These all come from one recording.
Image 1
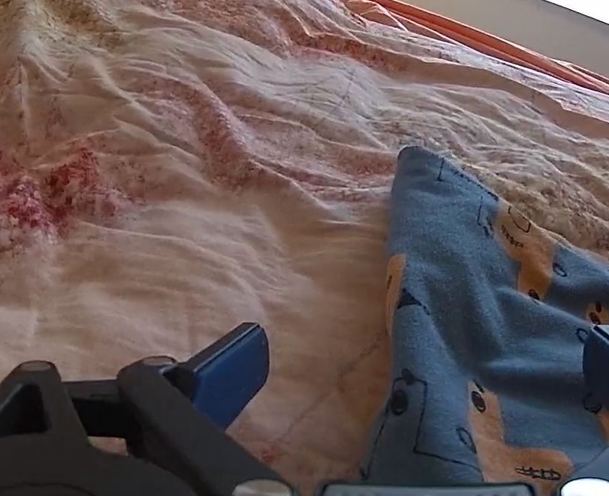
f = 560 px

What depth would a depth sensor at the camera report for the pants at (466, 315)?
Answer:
0.209 m
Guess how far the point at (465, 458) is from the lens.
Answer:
0.155 m
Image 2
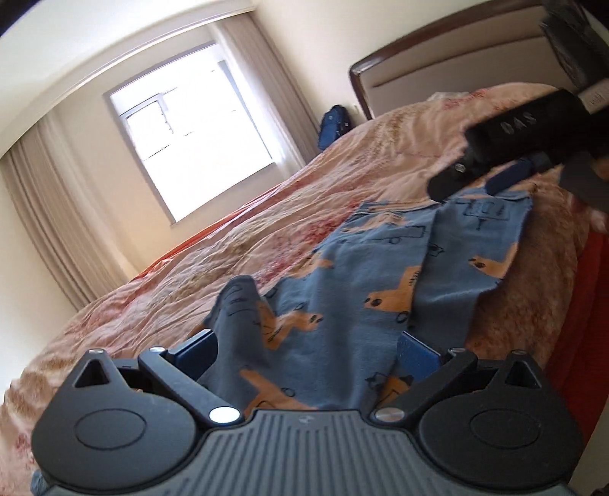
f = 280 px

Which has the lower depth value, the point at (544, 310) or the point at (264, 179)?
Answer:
The point at (544, 310)
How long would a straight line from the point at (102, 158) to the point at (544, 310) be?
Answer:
3.155 m
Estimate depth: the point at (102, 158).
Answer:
2.109 m
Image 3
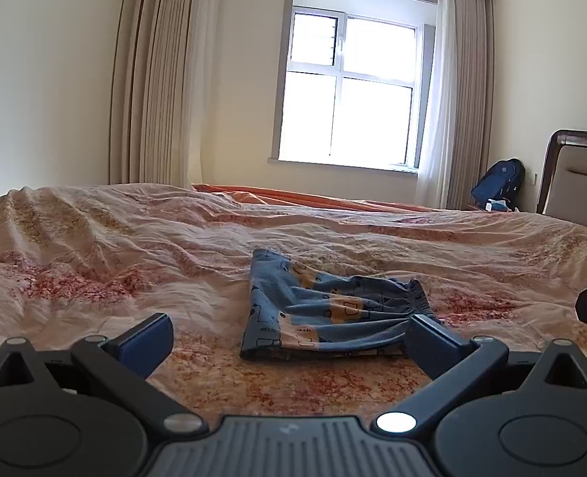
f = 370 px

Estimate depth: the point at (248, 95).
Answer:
2.783 m
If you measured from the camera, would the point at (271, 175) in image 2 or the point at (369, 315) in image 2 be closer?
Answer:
The point at (369, 315) in image 2
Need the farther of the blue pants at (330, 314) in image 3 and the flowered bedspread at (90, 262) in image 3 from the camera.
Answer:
The flowered bedspread
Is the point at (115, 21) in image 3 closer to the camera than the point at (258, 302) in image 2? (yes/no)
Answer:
No
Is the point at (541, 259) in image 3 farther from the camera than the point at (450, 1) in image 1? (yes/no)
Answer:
No
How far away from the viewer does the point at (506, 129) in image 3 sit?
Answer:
2.565 m
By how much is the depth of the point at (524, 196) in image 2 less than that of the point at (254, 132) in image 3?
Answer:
2.651 m
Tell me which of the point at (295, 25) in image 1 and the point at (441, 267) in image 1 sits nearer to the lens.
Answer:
The point at (441, 267) in image 1
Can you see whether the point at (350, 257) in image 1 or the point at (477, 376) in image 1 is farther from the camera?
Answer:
The point at (350, 257) in image 1
